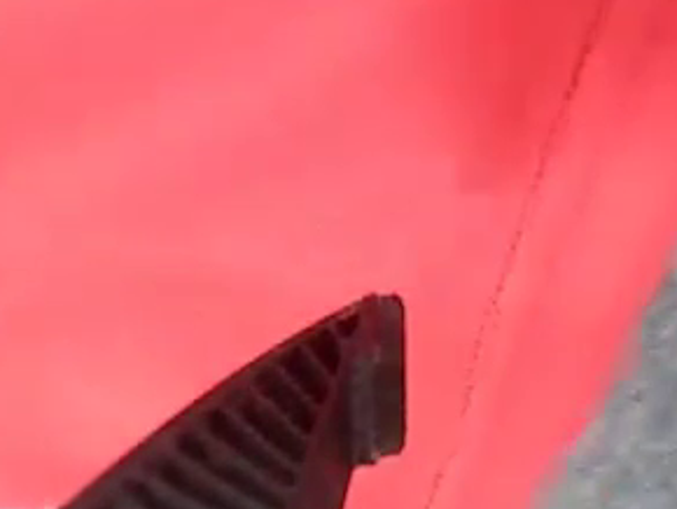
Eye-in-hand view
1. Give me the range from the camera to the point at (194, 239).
17.3cm
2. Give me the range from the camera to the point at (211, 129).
16.0cm
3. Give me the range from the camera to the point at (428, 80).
15.5cm
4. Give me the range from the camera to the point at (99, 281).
17.8cm
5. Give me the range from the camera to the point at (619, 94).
15.8cm
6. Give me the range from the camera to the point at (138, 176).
16.6cm
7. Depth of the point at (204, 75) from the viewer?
15.5cm
